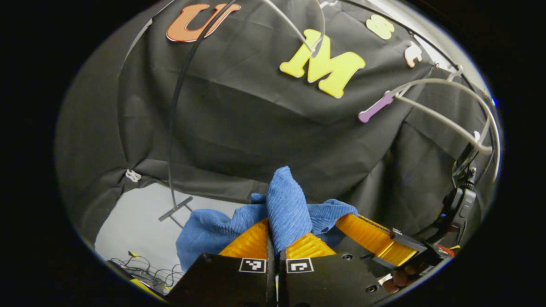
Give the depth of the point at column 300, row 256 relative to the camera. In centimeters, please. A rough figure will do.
Somewhere near 8 cm.
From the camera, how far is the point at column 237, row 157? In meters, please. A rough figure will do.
0.81 m from the camera.
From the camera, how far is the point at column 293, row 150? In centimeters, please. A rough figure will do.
Maybe 80 cm.
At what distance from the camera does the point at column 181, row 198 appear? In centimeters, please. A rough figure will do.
I'd say 93 cm.
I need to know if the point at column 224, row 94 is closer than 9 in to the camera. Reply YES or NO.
NO
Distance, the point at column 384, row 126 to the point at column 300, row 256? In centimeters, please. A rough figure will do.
It comes to 92 cm.
